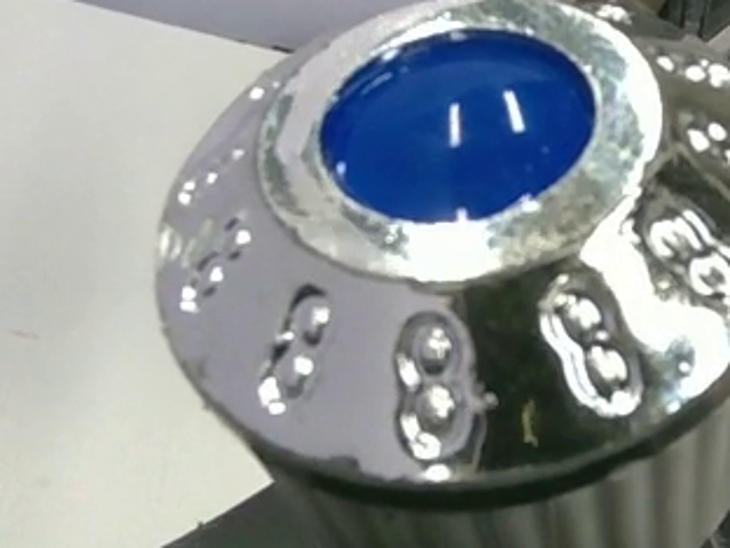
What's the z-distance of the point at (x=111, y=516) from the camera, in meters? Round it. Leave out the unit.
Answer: 0.58
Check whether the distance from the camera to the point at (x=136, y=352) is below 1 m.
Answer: yep
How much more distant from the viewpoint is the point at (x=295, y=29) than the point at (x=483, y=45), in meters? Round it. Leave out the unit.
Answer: 0.82
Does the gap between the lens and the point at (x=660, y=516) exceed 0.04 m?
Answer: yep
